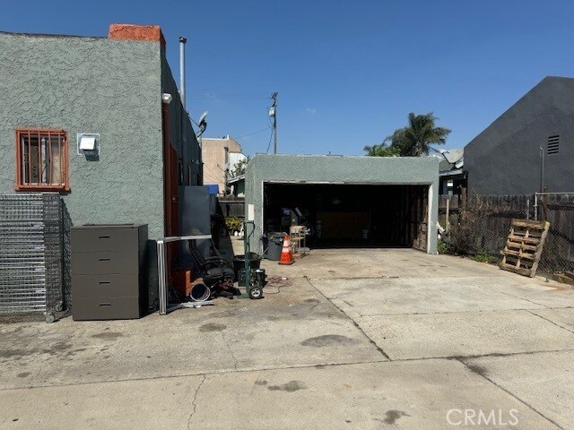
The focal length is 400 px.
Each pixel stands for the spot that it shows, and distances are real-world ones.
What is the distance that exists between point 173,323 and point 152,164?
270 cm

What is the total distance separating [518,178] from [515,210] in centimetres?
576

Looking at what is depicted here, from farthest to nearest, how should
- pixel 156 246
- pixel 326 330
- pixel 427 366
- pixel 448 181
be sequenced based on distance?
pixel 448 181
pixel 156 246
pixel 326 330
pixel 427 366

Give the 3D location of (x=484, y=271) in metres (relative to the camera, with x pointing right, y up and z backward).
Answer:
(5.32, -1.53, -10.77)

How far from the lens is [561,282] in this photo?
9242 millimetres

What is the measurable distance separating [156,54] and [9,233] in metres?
3.74

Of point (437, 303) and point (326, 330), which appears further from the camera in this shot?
point (437, 303)

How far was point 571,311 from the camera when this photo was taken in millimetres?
6891

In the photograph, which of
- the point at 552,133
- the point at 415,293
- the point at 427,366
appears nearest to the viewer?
the point at 427,366

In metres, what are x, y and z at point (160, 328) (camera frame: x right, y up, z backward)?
(-1.84, -1.66, -5.85)

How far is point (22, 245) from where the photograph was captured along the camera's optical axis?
6.32 meters

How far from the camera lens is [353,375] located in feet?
14.1

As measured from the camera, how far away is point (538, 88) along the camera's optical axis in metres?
15.5

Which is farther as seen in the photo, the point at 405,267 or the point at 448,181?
the point at 448,181

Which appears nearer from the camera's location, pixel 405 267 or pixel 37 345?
pixel 37 345

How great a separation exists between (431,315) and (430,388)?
107 inches

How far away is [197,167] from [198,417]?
14274 millimetres

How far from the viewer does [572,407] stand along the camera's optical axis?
368 cm

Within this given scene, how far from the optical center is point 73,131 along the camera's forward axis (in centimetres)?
662

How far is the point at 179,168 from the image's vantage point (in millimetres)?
10617

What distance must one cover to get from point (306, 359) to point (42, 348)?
3.34m

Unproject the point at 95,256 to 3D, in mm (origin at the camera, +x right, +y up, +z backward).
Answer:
(-2919, -636, -6102)

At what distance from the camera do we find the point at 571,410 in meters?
3.62
